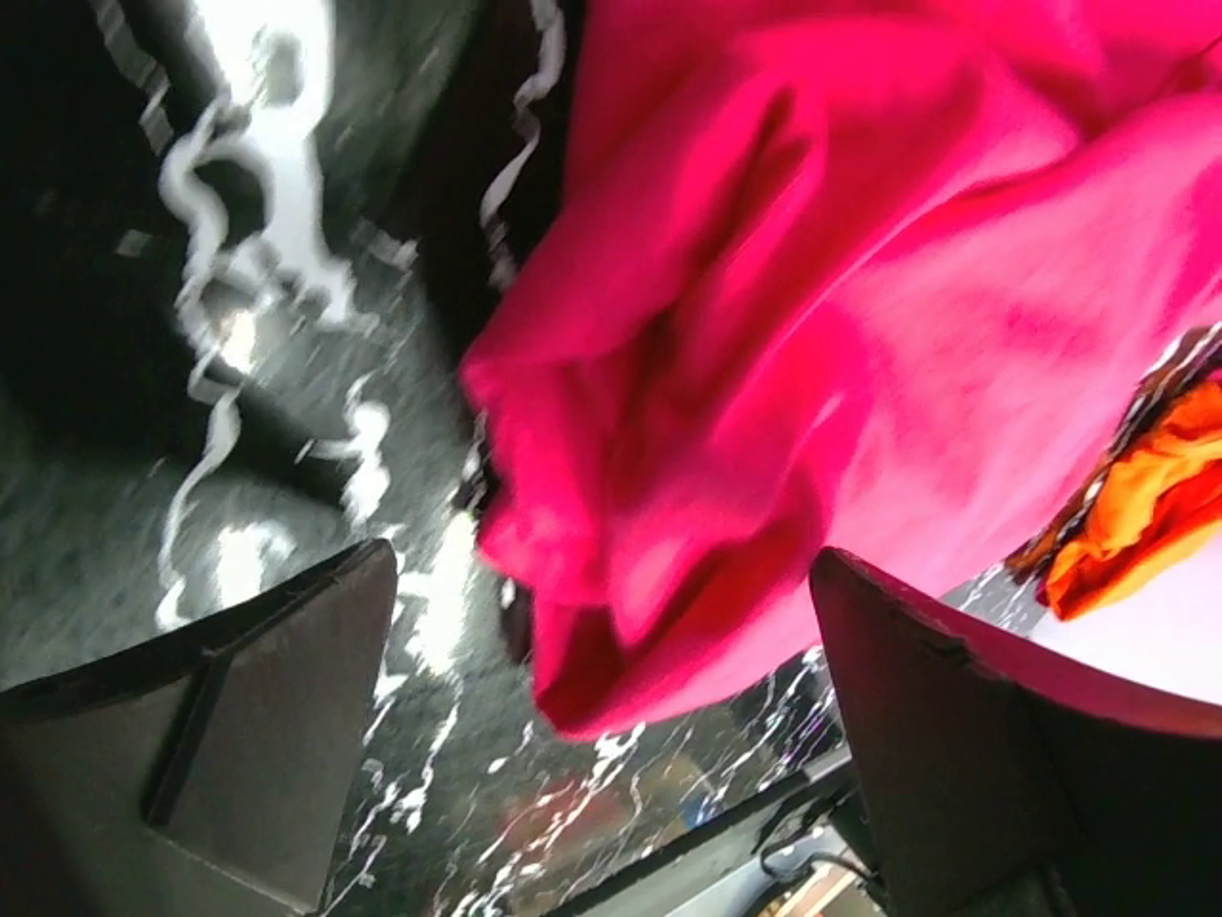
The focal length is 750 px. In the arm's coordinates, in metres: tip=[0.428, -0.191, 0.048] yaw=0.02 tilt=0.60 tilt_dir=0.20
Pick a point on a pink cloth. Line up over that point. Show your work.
Pink cloth: pixel (867, 266)
Where the gripper would land: (593, 548)
Offset right in the image ≈ 0.043 m
Offset up in the image ≈ 0.058 m
Image right, in the arm's axes = (cos(yaw), sin(yaw)) = (cos(0.02), sin(0.02)) = (1.000, 0.020)
Image up, in the arm's axes = (-sin(yaw), cos(yaw)) = (-0.020, 1.000)
Move = offset right · image right + offset up · image up = 0.043 · (1.000, 0.020) + 0.058 · (-0.020, 1.000) = (0.042, 0.059) m
Target = tip + move = (0.428, -0.191) + (0.042, 0.059) = (0.470, -0.132) m
Distance to move = √(0.042² + 0.059²) = 0.072 m
Lined up to begin with (within 0.02 m)? 0.072 ≥ 0.02, so no
